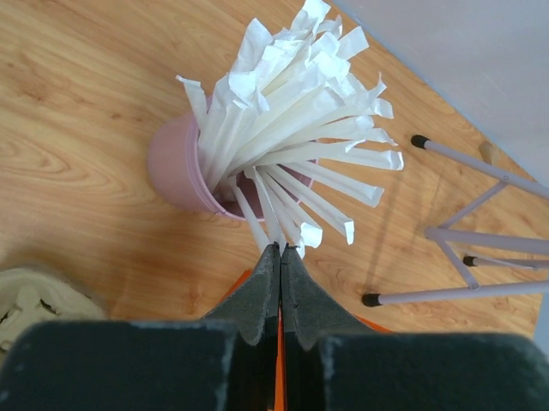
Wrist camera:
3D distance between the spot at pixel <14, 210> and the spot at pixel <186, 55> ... 226 mm
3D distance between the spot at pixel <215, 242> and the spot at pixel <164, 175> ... 115 mm
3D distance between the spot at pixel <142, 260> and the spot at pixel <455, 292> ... 369 mm
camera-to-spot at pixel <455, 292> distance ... 450 mm
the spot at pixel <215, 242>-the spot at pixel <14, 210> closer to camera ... The spot at pixel <14, 210>
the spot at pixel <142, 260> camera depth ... 388 mm
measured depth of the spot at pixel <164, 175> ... 342 mm
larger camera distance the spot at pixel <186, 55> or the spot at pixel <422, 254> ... The spot at pixel <422, 254>
